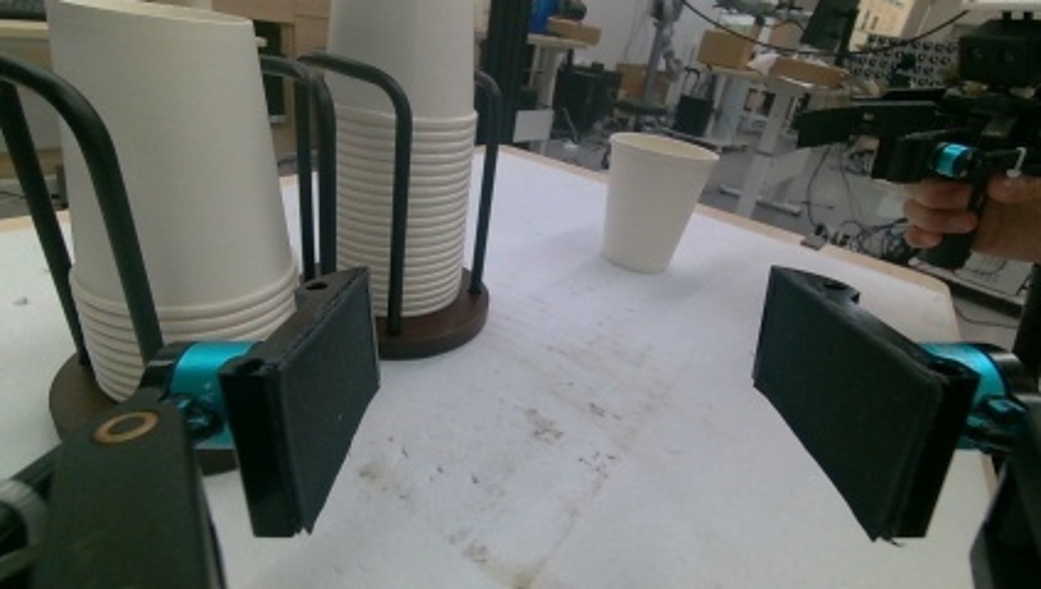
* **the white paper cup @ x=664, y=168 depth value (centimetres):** 35.9
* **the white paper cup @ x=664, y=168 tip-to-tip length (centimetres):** 10.3
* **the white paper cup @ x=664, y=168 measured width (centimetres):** 6.2
